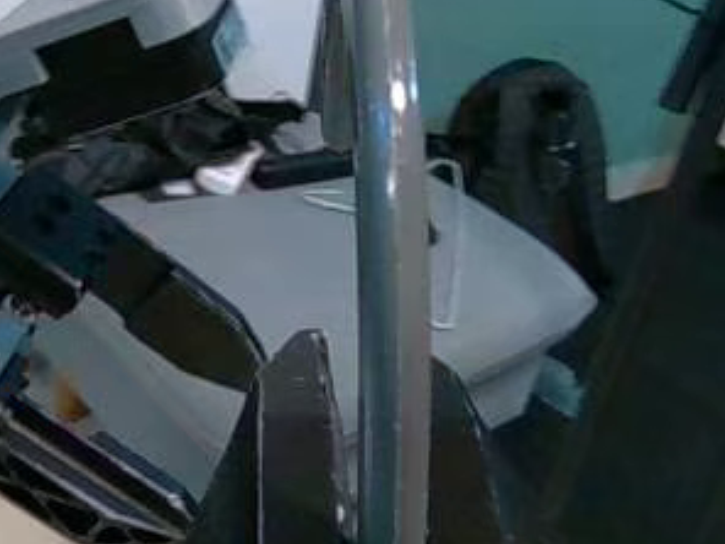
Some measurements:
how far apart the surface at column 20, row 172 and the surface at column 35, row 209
Close to 1.0 cm.
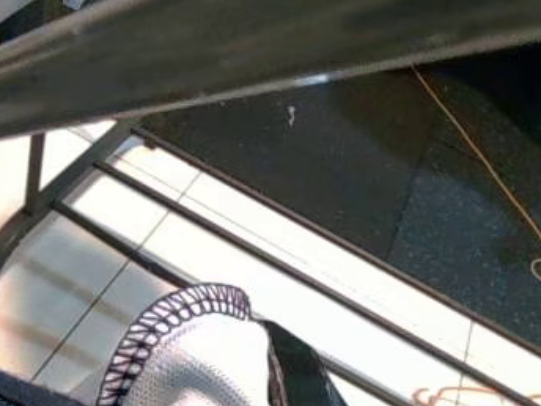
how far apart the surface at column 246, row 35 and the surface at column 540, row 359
Close to 111.5 cm.
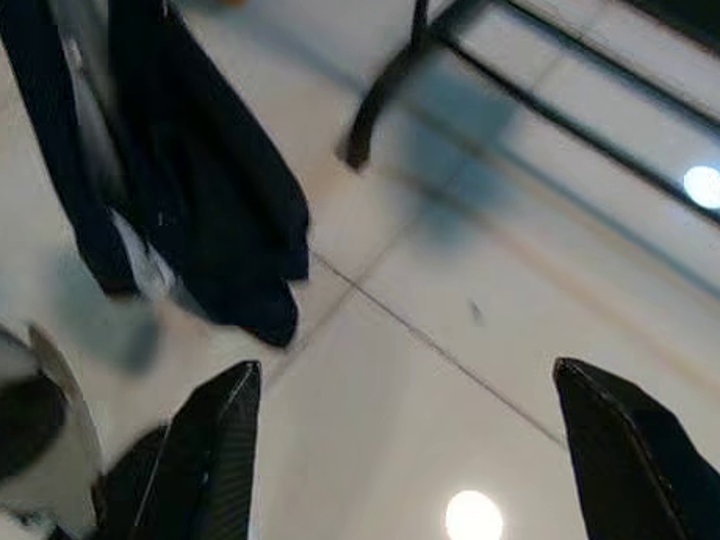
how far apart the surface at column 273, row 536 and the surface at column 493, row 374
Close to 30.4 cm.
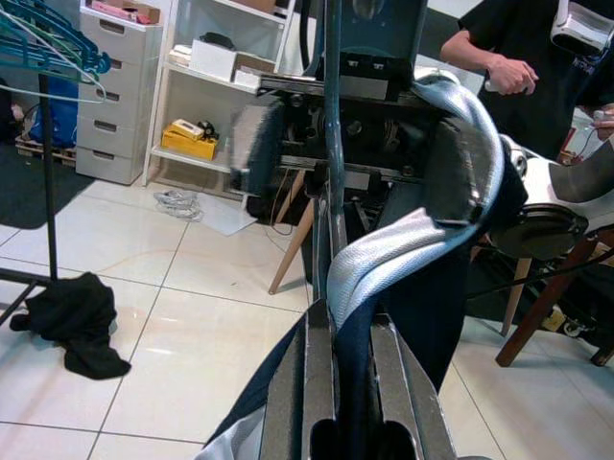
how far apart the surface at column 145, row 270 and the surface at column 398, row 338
Close to 145.7 cm.
